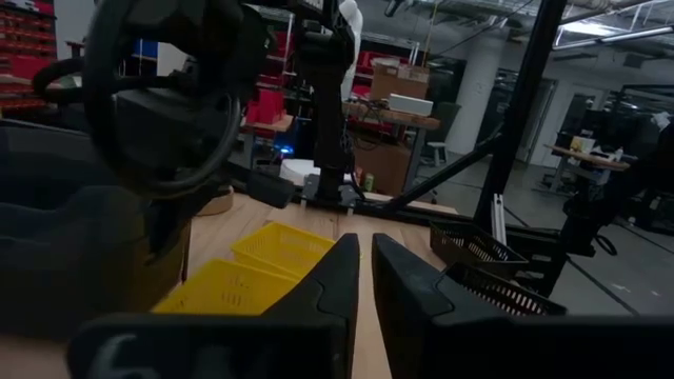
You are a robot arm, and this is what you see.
Checking: how far is the spot at x=451, y=18 from the spot at x=249, y=277? Use cm.
=> 550
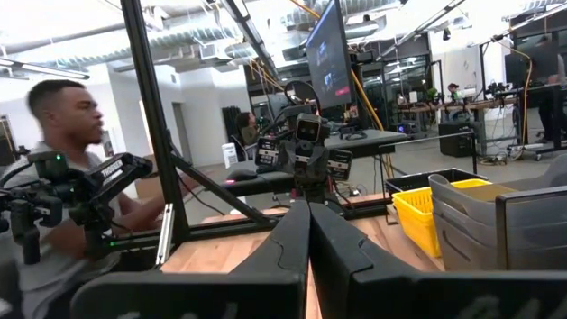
Checking: how far is the spot at x=430, y=25 from the spot at x=199, y=48? Use cm.
=> 372
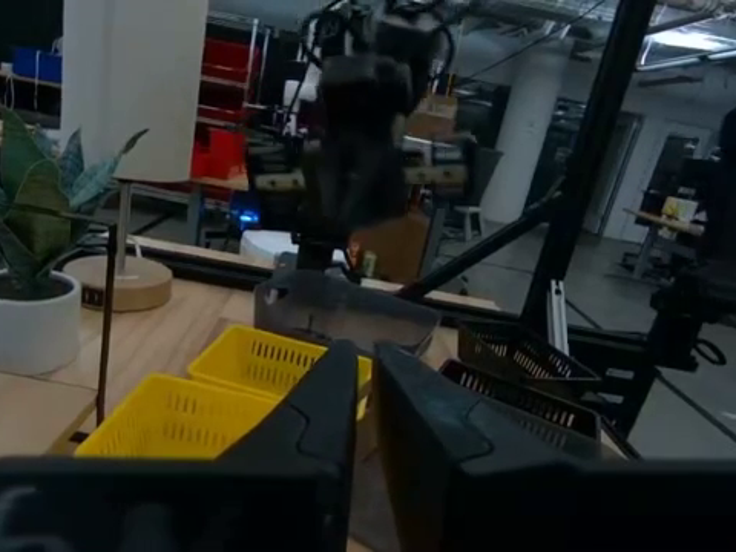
Checking: how far is the spot at x=658, y=184 from the spot at x=592, y=45? Use cm.
=> 148
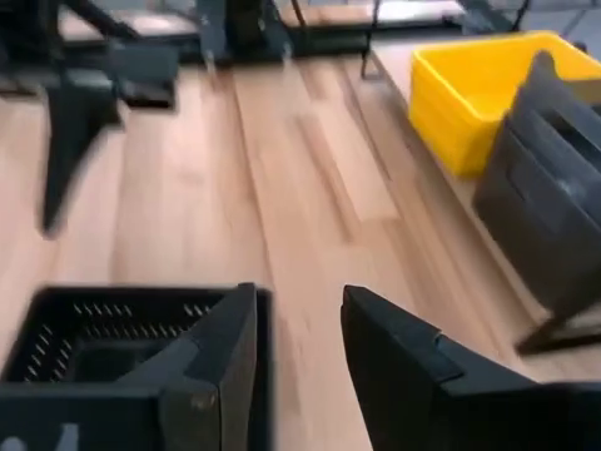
Checking: how far is the spot at x=436, y=178 from the spot at x=386, y=246? Use cm.
=> 12
